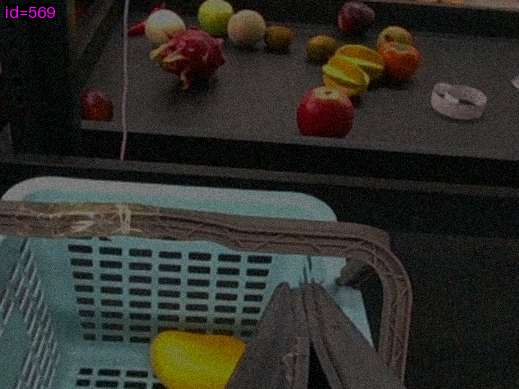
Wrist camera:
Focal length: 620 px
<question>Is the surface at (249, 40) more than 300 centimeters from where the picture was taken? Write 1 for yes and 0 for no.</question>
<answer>0</answer>
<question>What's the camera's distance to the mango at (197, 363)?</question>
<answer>57.2 centimeters</answer>
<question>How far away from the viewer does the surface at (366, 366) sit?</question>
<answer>7.8 centimeters</answer>
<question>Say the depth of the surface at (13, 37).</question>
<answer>72.5 centimeters</answer>
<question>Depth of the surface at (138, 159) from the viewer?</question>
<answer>91.0 centimeters</answer>
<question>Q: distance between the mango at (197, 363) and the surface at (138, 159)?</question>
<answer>41.6 centimeters</answer>
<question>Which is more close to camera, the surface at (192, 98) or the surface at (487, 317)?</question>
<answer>the surface at (487, 317)</answer>
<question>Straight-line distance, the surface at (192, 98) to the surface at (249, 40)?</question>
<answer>28.4 centimeters</answer>
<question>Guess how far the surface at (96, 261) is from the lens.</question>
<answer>56.8 centimeters</answer>
